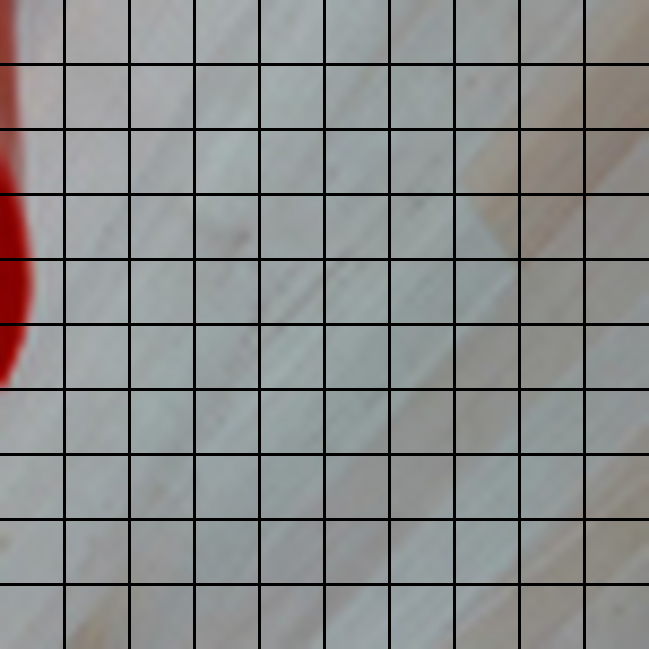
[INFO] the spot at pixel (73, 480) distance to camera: 13.4 inches
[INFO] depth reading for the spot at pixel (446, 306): 12.7 inches
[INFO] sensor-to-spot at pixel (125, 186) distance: 11.6 inches
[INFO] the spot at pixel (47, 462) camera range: 13.2 inches
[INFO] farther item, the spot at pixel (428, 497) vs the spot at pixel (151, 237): the spot at pixel (428, 497)
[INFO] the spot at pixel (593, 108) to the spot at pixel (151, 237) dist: 5.0 inches
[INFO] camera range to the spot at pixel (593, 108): 11.7 inches
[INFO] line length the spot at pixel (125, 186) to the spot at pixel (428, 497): 5.2 inches
